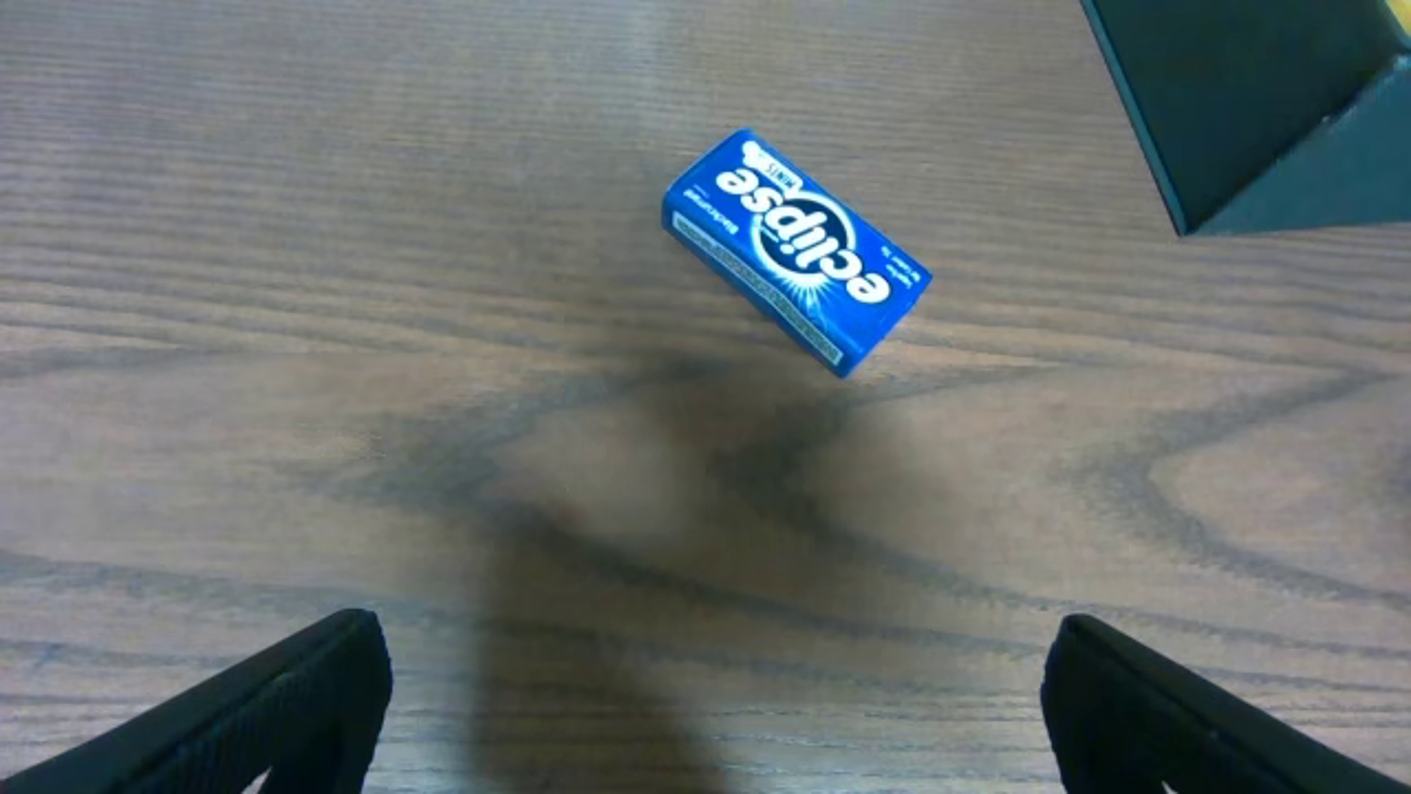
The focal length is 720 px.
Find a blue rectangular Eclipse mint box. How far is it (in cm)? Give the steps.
Position in the image: (781, 239)
Edges: (694, 166), (889, 328)
Size in the image = sqrt((889 - 694)**2 + (328 - 166)**2) = 254 px
Actual size ~ 7.6 cm
Depth = focal length * actual size / size in the image = 720 * 7.6 / 254 = 21.5 cm
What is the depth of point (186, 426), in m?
0.200
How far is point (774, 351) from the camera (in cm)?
22.2
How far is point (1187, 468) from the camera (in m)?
0.217
